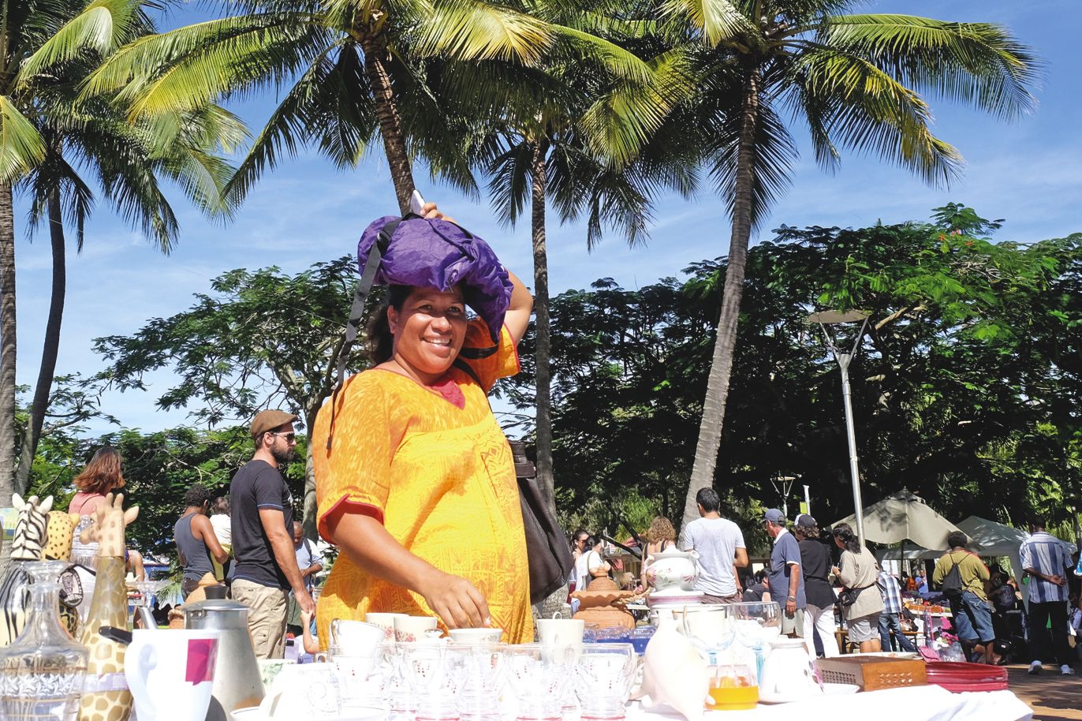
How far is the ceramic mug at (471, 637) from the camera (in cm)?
168.8
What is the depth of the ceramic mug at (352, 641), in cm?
169.1
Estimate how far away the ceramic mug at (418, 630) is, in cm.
177.2
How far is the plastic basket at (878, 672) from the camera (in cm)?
212.5
